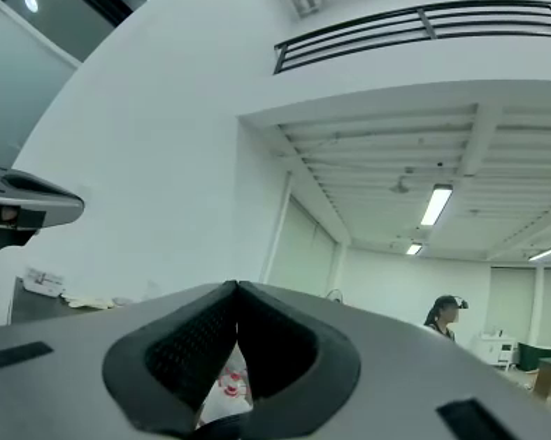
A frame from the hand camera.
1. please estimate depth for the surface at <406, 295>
approx. 5.08 meters
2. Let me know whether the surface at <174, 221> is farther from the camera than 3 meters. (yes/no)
no
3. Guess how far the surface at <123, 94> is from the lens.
approx. 0.86 meters
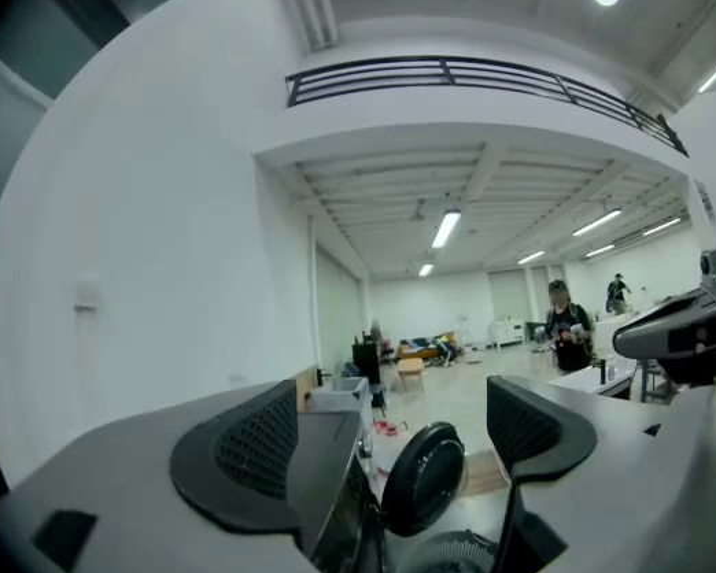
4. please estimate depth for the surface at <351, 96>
approx. 1.27 meters
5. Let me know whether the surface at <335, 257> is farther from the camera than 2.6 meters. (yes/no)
yes
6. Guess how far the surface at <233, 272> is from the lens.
approx. 1.20 meters
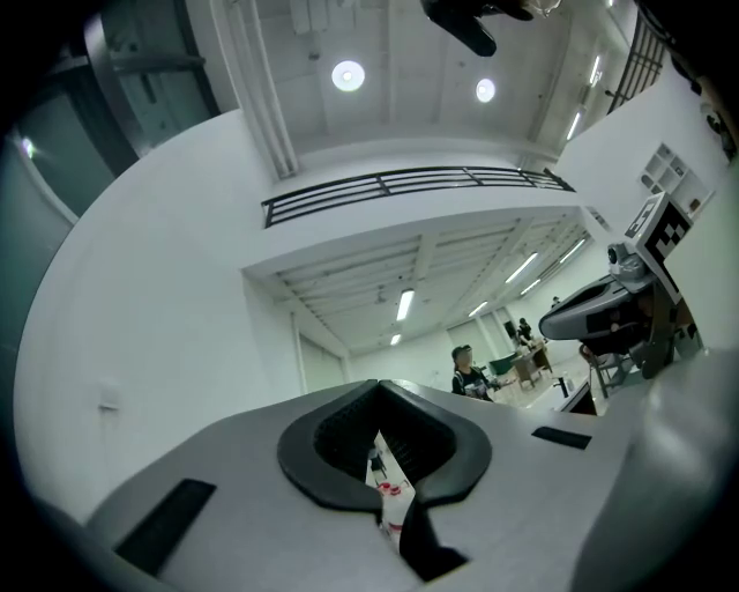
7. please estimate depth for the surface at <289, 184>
approx. 2.62 meters
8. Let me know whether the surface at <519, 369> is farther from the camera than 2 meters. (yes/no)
yes
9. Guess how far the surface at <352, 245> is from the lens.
approx. 1.61 meters
